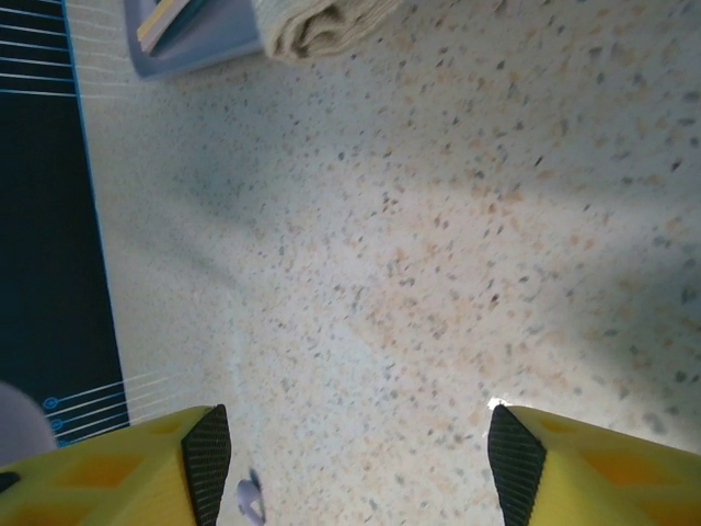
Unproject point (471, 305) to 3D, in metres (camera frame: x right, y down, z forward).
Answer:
(0.035, 0.011, 0.124)

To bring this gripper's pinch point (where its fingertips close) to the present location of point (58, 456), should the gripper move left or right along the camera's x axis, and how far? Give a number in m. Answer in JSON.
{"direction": "left", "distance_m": 0.048}

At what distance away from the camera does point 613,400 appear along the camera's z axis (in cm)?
9.8

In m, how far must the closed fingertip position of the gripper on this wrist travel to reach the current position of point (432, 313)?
0.054

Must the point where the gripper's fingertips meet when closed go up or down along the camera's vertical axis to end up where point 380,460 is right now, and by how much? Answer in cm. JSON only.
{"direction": "down", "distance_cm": 4.3}

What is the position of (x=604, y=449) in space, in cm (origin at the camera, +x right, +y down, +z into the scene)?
(4.1, 3.0, 6.9)

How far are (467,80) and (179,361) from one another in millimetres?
341

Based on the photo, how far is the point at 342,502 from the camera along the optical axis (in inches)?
7.84

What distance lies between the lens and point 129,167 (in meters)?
0.391

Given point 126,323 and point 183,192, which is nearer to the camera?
point 183,192

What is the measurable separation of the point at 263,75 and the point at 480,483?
18.2 centimetres

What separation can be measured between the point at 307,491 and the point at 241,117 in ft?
0.641

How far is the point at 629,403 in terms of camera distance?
96 millimetres

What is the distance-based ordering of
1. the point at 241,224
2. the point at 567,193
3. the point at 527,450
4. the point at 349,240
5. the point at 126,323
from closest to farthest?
the point at 527,450 < the point at 567,193 < the point at 349,240 < the point at 241,224 < the point at 126,323

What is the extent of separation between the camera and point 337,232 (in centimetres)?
16.8

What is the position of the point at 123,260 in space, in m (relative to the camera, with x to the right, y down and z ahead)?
(-0.258, -0.008, 0.480)

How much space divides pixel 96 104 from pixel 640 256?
51.8 centimetres

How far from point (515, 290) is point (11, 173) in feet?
2.163

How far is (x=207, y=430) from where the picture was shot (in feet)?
0.267

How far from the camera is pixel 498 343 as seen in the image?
4.71 inches

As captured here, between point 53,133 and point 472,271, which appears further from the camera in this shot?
point 53,133

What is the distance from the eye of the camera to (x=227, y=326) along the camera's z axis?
0.272 metres

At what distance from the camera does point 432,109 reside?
0.123m

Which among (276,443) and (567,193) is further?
(276,443)

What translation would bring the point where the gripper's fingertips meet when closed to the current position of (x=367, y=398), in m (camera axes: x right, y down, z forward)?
(0.005, 0.017, 0.078)

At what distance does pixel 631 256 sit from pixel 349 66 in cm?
10.6

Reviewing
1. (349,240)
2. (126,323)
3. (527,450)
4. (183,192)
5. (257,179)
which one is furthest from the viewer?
(126,323)
